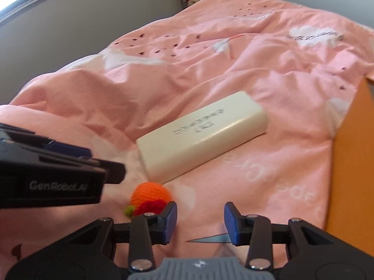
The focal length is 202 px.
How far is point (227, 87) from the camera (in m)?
0.277
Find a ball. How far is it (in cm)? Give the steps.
Position in the image: (151, 194)
Opposite edges: (129, 201), (171, 195)
Size in pixels = √((171 - 129)² + (201 - 195)²) = 42 px
Physical size ≈ 4.1 cm
Depth = focal length · physical size / size in pixels = 202 · 4.1 / 42 = 19.7 cm
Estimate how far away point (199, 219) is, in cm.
19.0
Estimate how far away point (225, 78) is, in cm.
28.5
